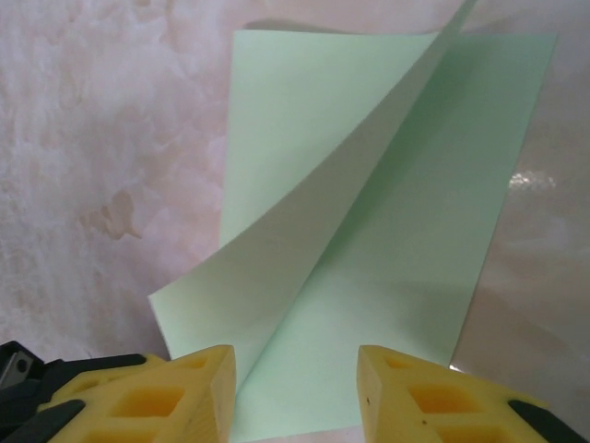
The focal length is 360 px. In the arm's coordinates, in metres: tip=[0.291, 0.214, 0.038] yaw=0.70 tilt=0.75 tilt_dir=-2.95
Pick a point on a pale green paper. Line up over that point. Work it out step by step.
Pale green paper: pixel (392, 281)
Where the gripper would land: (351, 329)
Gap right in the image ~ 0.013 m
Gap up in the image ~ 0.017 m
Image right, in the arm's axes = (cos(yaw), sin(yaw)) = (cos(0.70), sin(0.70)) = (0.765, 0.644)
Image up, in the arm's axes = (-sin(yaw), cos(yaw)) = (-0.644, 0.765)
Move = gap right * image right + gap up * image up = 0.013 * (0.765, 0.644) + 0.017 * (-0.644, 0.765) = (-0.001, 0.021) m
New position = tip + move = (0.291, 0.214) + (-0.001, 0.021) = (0.290, 0.235) m
Distance to move = sqrt((-0.001)**2 + 0.021**2) = 0.021 m
Lined up before the move (within 0.02 m)? 0.021 >= 0.02, so no
